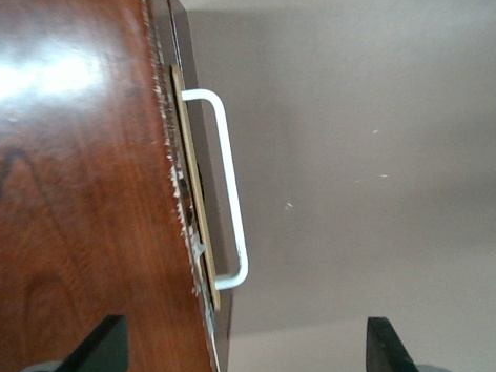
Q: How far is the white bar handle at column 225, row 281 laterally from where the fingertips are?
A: 1.2 in left
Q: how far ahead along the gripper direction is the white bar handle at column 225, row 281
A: 7.6 in
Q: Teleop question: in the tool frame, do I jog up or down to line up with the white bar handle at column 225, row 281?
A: down
